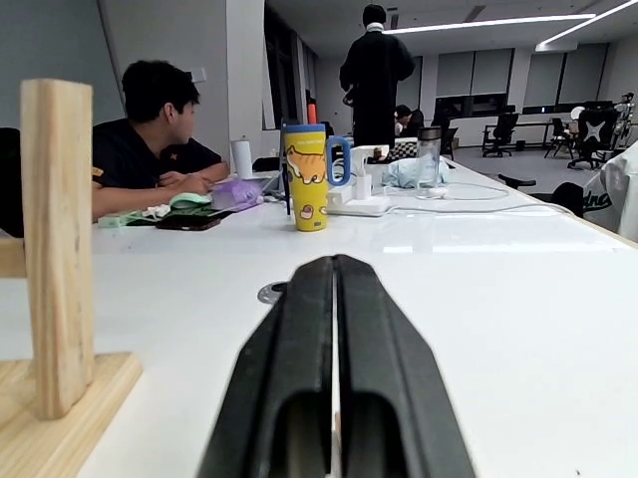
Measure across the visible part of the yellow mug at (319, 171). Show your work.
Actual size ≈ 20.6 cm
Endpoints: (314, 125), (325, 227)
Apparent size = sqrt((325 - 314)^2 + (227 - 125)^2) = 103 px
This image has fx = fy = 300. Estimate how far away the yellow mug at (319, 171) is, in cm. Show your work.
Distance = focal length * actual size / apparent size = 300 * 20.6 / 103 = 60.0 cm
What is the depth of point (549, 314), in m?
0.316
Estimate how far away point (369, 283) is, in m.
0.079
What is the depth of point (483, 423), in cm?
20.9
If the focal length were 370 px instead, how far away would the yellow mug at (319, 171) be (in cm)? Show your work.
Distance = focal length * actual size / apparent size = 370 * 20.6 / 103 = 74.0 cm
